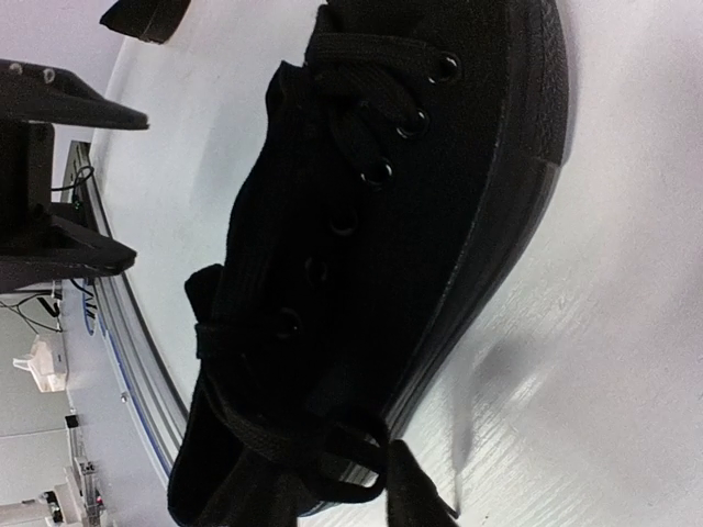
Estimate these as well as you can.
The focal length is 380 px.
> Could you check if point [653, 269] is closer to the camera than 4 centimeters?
no
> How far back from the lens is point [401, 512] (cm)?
6.4 centimeters
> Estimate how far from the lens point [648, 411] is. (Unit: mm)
80 millimeters
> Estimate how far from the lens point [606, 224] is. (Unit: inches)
3.6 inches
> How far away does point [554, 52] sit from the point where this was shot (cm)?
7.7 centimeters
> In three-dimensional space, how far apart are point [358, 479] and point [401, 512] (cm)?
4.6 centimeters
